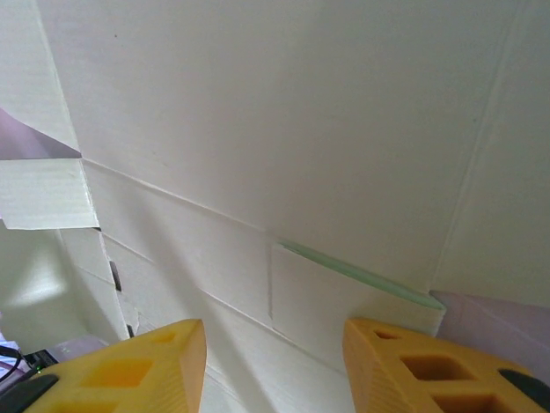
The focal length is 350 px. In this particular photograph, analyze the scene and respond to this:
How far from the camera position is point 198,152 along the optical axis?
0.101 meters

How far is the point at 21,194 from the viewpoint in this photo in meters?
0.158

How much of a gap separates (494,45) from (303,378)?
107 mm

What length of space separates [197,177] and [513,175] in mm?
80

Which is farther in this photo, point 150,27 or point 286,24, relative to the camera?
point 150,27

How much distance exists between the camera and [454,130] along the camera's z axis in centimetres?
6.1

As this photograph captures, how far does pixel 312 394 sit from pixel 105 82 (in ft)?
0.411

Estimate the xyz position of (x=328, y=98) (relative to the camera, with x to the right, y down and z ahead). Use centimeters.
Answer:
(1.1, -2.2, 7.1)

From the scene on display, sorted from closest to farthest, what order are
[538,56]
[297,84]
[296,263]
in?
[538,56] < [297,84] < [296,263]

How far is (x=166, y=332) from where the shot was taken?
0.082 metres

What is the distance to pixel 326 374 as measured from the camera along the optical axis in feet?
0.355

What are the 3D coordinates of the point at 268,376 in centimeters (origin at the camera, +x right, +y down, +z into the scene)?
(-0.2, 6.4, 12.9)

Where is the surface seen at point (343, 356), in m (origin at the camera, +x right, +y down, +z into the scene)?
(0.020, 0.043, 0.100)

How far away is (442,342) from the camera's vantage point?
0.074m

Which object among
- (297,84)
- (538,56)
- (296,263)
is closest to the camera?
(538,56)

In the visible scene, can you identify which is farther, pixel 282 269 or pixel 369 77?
pixel 282 269

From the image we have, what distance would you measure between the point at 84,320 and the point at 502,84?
11.22 inches

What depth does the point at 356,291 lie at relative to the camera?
87mm

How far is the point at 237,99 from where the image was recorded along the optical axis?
0.084m

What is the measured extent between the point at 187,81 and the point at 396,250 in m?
0.067

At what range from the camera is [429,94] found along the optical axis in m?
0.061

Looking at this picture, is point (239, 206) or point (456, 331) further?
point (239, 206)
